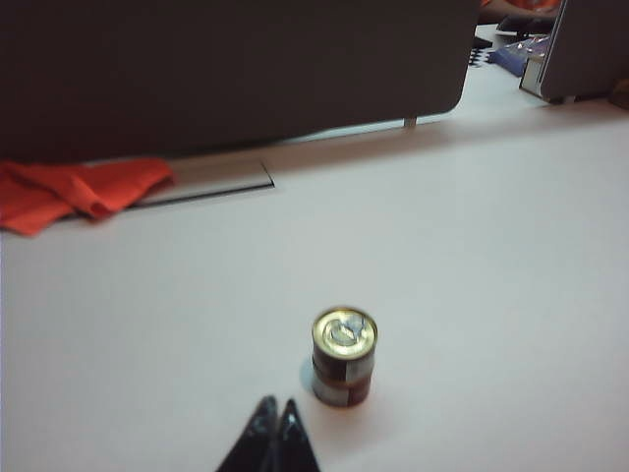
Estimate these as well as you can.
Where along the depth axis is pixel column 149, row 47, counting from the camera in centimetres? Answer in a sentence.
In camera coordinates, pixel column 149, row 47 has a depth of 62.9 cm.
how far away is pixel column 16, row 432 from the camera in this shot
I need it in centimetres. Answer in a sentence.
Judging by eye, pixel column 16, row 432 is 36.8 cm from the camera.
Distance to pixel column 430, row 128 exceeds distance to pixel column 93, row 222 by how much in centimetres? Answer in a sentence.
How much farther pixel column 430, row 128 is than pixel column 93, row 222 from the camera: 26.2 cm.
Report the depth value at pixel column 44, row 34. I need it in centimetres. Answer in a sentence.
Pixel column 44, row 34 lies at roughly 57.6 cm from the camera.
